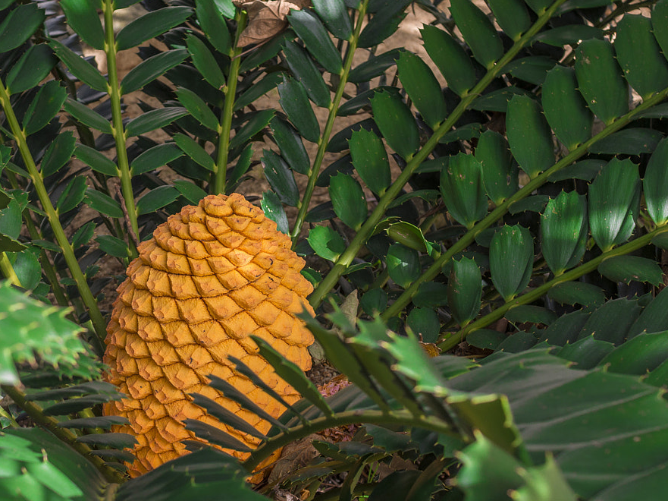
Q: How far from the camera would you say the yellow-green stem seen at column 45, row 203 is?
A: about 120.1 cm
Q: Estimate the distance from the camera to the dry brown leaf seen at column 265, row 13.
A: about 121.4 cm
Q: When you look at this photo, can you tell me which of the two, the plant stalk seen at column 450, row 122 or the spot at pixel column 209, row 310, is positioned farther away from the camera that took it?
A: the plant stalk seen at column 450, row 122
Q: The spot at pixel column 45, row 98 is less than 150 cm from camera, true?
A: yep
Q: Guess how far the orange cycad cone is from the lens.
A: about 102.4 cm
